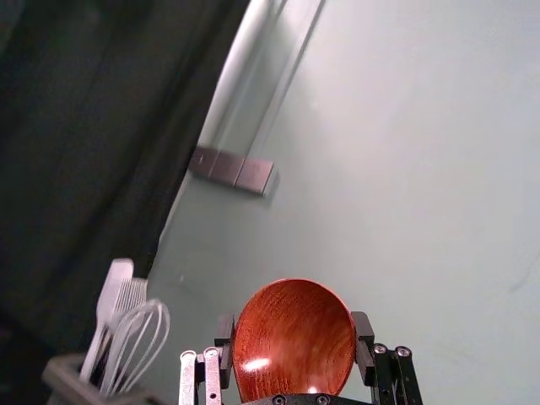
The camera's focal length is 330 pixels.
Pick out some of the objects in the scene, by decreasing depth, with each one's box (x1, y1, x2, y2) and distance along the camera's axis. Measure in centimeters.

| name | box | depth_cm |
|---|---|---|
| brown rectangular block | [188, 147, 219, 177] | 94.9 |
| brown rectangular block | [209, 152, 245, 186] | 91.7 |
| brown rectangular block | [235, 159, 274, 194] | 88.4 |
| black curtain | [0, 0, 248, 352] | 79.9 |
| white spatula | [79, 259, 133, 382] | 32.8 |
| white fork | [97, 278, 148, 360] | 31.9 |
| white fork | [100, 278, 148, 393] | 31.7 |
| gray utensil holder | [42, 354, 169, 405] | 28.4 |

